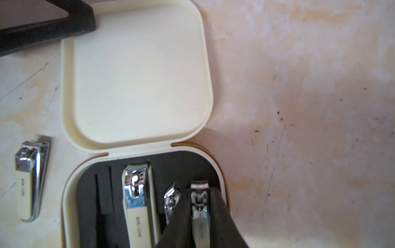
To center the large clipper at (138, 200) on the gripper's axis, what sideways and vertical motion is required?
Left: 4 cm, then up: 0 cm.
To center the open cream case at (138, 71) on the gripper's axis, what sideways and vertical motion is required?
Left: 5 cm, then up: 7 cm.
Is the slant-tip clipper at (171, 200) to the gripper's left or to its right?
Left.
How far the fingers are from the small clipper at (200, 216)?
Approx. 1 cm.
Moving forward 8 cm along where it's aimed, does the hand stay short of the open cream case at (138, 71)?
No.
